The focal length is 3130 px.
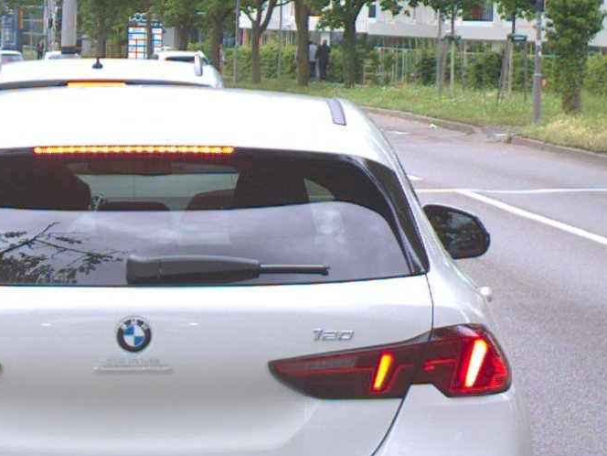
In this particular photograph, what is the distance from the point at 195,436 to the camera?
663cm

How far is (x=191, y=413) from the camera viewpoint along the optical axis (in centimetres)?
661

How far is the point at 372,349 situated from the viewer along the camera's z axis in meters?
6.52

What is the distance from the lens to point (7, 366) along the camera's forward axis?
6481 mm

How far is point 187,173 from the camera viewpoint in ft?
22.2

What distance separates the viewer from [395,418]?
652 centimetres

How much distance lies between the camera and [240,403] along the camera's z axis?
660cm

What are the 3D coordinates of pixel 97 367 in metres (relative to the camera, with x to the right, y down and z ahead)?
(-0.43, 0.29, 6.50)

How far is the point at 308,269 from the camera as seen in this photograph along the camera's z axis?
6.57 metres

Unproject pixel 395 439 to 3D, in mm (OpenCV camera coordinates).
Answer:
(192, 438, 6575)

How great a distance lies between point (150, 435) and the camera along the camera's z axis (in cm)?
662
